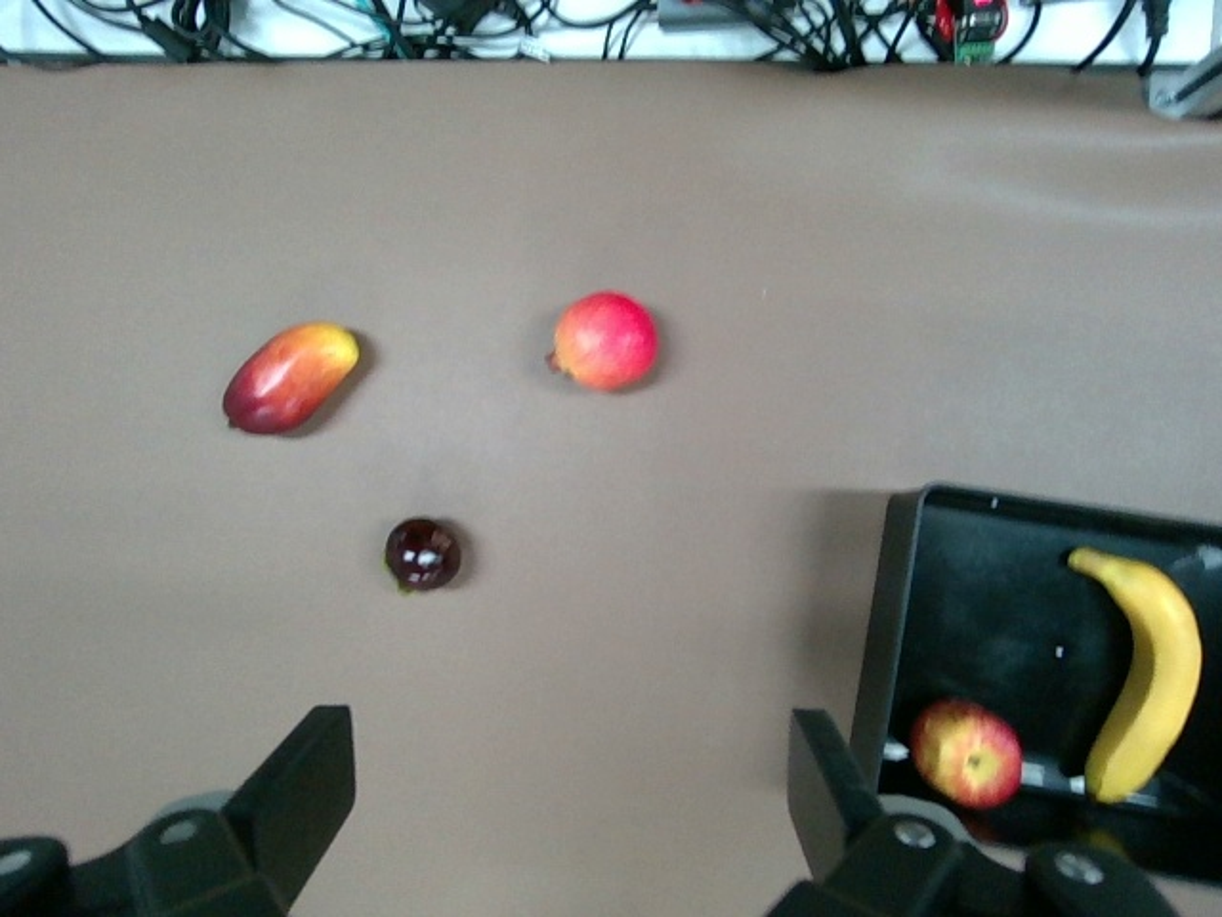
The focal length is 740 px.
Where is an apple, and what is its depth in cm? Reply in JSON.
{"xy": [965, 749], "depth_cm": 52.8}
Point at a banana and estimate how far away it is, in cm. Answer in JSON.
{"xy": [1148, 717], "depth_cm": 54.1}
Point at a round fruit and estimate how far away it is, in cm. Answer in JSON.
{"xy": [422, 549], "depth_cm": 58.1}
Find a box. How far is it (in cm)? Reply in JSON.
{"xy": [982, 616], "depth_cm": 59.3}
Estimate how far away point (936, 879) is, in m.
0.10
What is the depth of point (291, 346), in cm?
58.6
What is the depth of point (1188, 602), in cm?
58.1
